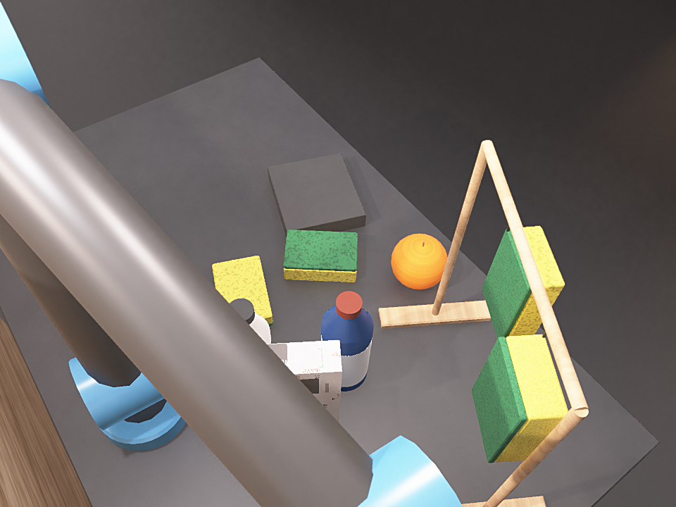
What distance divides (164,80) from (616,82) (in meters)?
1.83

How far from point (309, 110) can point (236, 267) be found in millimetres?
397

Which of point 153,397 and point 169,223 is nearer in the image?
point 153,397

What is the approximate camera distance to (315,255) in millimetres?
880

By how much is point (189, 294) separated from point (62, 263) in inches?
3.08

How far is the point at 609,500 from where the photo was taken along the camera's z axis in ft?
4.76

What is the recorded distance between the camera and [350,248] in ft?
2.92

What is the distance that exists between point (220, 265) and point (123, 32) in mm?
2063

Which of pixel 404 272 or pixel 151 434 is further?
pixel 404 272

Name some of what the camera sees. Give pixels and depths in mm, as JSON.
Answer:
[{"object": "bottle", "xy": [351, 337], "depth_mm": 687}, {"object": "box", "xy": [316, 195], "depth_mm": 957}]

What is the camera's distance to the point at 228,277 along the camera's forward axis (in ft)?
2.83

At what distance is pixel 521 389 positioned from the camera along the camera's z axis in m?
0.46

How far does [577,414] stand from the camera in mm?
426

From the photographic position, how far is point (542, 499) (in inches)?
27.78

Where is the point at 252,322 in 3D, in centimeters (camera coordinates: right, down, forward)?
(-9.6, 7.8, 66.7)

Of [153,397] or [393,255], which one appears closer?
[153,397]

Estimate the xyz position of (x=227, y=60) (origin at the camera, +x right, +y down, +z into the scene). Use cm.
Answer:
(-45.6, -79.2, 243.8)

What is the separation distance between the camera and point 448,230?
1.94 m
